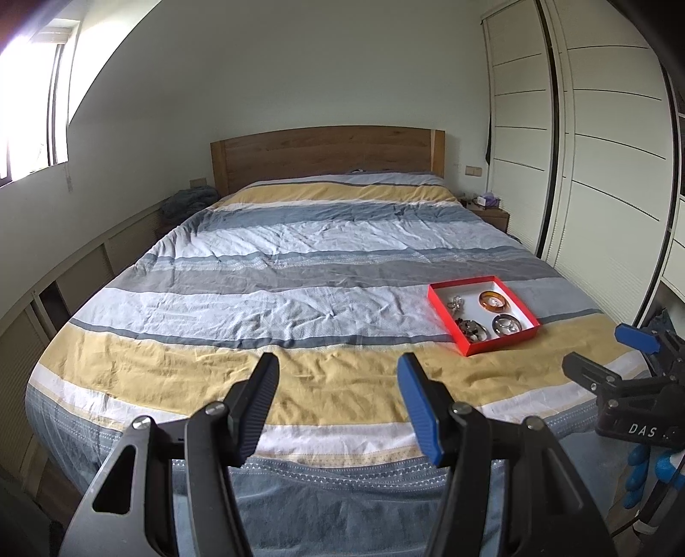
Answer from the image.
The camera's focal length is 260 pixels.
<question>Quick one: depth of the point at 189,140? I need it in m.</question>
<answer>around 1.672 metres</answer>
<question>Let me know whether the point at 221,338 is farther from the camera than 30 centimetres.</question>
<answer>yep</answer>
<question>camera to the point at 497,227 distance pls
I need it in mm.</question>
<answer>around 1779 millimetres</answer>
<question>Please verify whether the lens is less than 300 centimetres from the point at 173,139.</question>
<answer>yep</answer>
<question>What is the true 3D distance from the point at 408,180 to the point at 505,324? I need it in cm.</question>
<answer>around 141.0 centimetres</answer>
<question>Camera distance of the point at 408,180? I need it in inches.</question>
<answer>around 65.0 inches</answer>
